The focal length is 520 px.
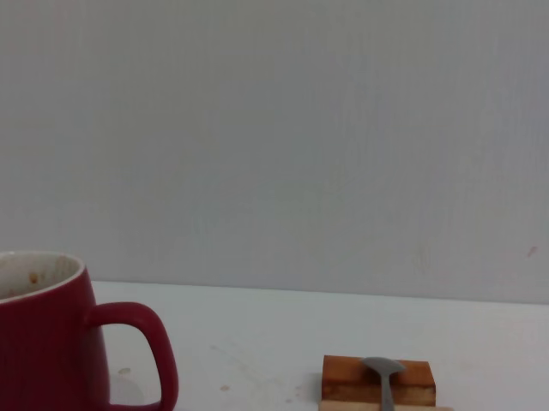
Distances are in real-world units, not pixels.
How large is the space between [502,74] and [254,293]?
0.27 m

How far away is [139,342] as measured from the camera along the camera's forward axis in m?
0.36

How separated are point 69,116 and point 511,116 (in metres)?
0.36

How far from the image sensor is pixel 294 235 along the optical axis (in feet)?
1.48

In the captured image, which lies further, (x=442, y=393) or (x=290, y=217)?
(x=290, y=217)

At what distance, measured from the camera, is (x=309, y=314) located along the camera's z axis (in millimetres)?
414

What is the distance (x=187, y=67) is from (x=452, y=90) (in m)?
0.21

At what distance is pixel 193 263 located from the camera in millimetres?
471

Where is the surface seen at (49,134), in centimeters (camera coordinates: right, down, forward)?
(-19.9, -6.2, 45.2)

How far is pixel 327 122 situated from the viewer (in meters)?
0.42

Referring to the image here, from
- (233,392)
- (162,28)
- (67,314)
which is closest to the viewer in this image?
(67,314)

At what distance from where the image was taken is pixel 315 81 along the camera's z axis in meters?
0.41

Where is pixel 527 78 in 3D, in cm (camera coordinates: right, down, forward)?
(18.7, -9.7, 39.6)

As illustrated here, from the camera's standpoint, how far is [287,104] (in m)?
0.42

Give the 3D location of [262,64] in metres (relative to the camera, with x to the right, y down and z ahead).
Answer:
(-0.014, -0.113, 0.414)

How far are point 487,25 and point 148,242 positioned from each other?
330 millimetres

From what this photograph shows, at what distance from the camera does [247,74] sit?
41.8cm

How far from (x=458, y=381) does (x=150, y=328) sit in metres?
0.19

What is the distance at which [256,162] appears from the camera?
437mm

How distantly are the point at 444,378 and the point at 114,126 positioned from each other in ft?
1.05

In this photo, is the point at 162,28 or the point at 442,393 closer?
the point at 442,393

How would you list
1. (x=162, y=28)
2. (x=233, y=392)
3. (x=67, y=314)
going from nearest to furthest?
(x=67, y=314) → (x=233, y=392) → (x=162, y=28)

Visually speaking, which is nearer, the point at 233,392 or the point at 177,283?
the point at 233,392
